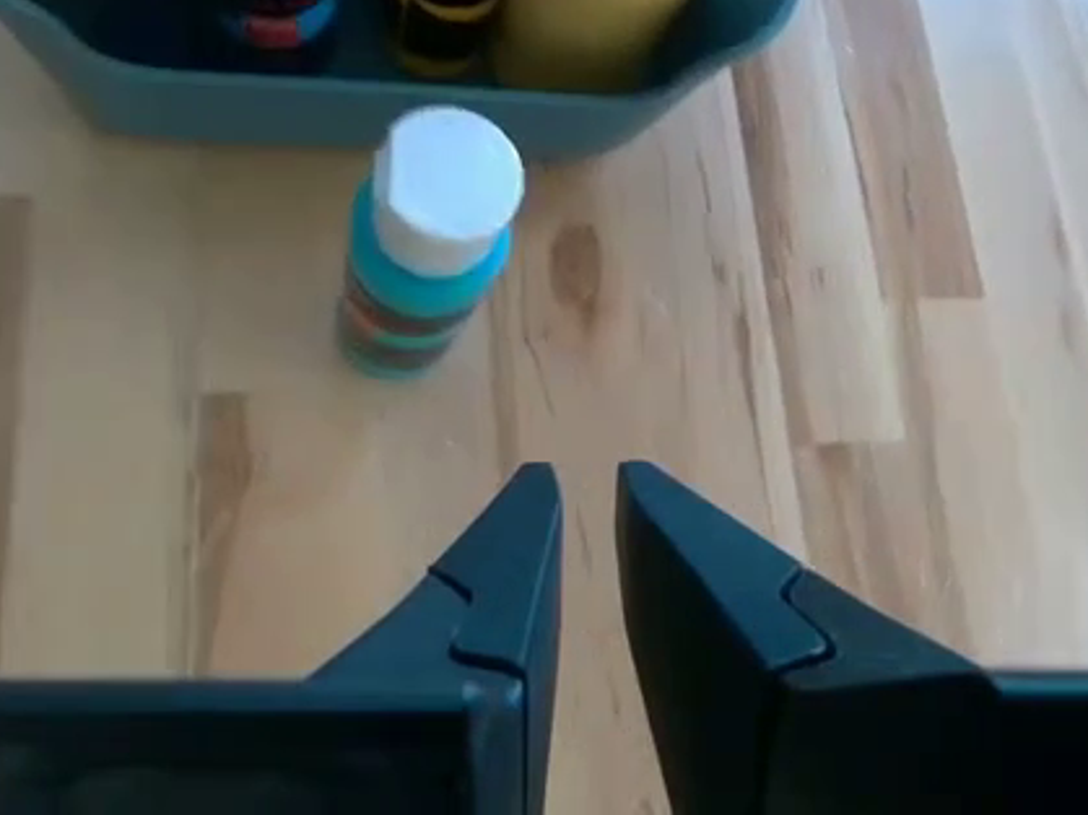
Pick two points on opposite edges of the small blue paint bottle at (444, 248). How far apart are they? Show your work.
Real span ≈ 3.2 cm
Edge pixels: (350, 226), (504, 263)
Span in the image = √((504 − 350)² + (263 − 226)²) = 158 px
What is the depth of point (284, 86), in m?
0.202
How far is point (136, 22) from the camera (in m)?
0.203
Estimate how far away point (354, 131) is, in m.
0.233
